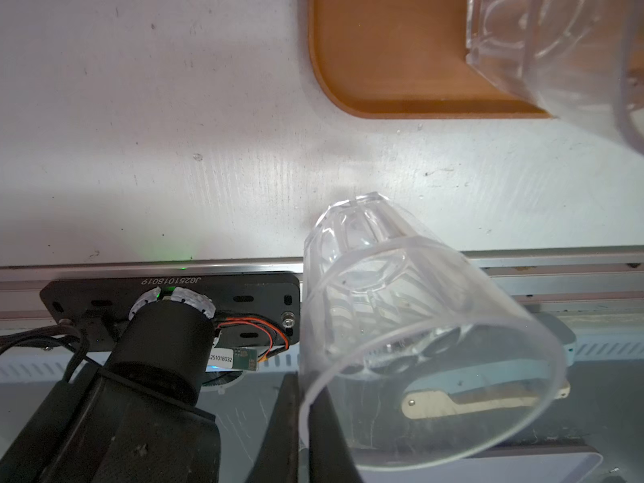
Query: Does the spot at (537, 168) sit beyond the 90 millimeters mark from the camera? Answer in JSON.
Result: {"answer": true}
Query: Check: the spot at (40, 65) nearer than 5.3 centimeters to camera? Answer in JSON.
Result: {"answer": false}
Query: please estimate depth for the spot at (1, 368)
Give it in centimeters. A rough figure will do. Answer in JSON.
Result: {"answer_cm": 23}
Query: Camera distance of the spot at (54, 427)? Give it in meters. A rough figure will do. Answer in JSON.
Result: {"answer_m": 0.10}
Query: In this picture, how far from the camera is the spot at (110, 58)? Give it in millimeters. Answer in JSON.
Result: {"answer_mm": 130}
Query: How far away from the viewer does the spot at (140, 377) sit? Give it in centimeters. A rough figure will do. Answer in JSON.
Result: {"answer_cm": 15}
